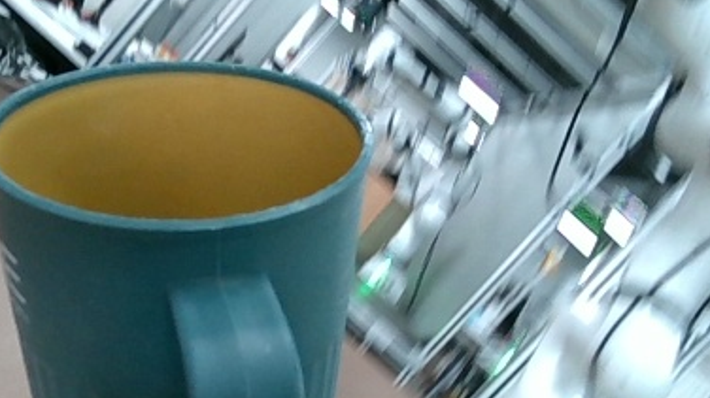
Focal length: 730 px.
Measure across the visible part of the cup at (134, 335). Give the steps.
True size ≈ 6.6 cm
Edges: (16, 320), (338, 363)
Apparent size = √((338 - 16)² + (363 - 320)²) = 325 px
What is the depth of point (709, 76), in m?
0.909
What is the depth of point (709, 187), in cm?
93.3
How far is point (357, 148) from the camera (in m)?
0.158
